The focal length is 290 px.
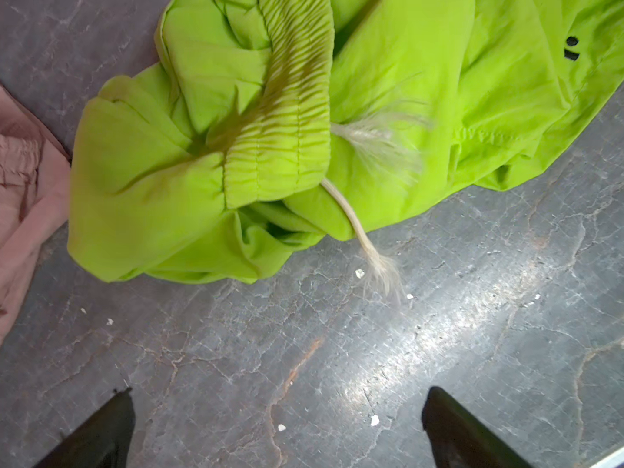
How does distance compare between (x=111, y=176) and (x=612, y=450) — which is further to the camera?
(x=612, y=450)

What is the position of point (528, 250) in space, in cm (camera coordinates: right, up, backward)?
(16.8, -1.2, -25.3)

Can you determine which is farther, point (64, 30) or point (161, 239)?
point (64, 30)

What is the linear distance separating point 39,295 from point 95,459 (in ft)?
0.937

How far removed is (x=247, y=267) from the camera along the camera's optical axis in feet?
0.596

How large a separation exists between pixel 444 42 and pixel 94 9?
0.308 meters

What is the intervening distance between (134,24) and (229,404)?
13.28 inches

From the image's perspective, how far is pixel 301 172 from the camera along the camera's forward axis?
0.510 feet

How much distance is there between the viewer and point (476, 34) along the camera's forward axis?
0.675 ft

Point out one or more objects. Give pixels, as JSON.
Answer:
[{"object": "pale drawstring", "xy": [360, 237]}]

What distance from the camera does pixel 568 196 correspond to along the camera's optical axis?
0.253 meters

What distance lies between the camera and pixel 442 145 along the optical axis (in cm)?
18.5

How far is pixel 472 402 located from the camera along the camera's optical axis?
252 mm

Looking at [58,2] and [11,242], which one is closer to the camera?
[11,242]

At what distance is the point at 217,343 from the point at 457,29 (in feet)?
0.891

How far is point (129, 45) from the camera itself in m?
0.258

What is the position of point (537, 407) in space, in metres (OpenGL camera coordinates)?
(0.175, -0.128, -0.251)

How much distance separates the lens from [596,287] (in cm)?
25.2
